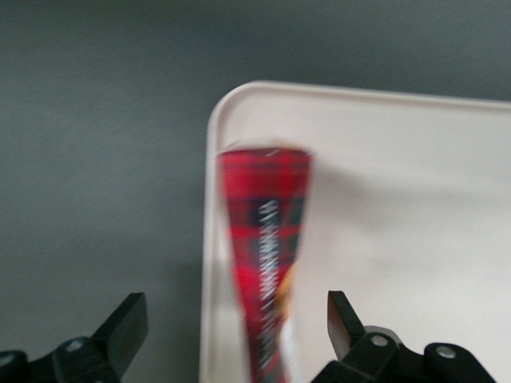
- How far off is the red cookie box seen at <267, 263> from the hand's fingertips?
(a) 3cm
(b) 2cm
- (a)
- In which lateral direction, left or right, does the tray seen at <415, 199> sit relative to the gripper?
(a) right
(b) left
- (a)
- how far away is the tray seen at <415, 199> from the camera in this shot
(a) 24cm
(b) 17cm
- (a)
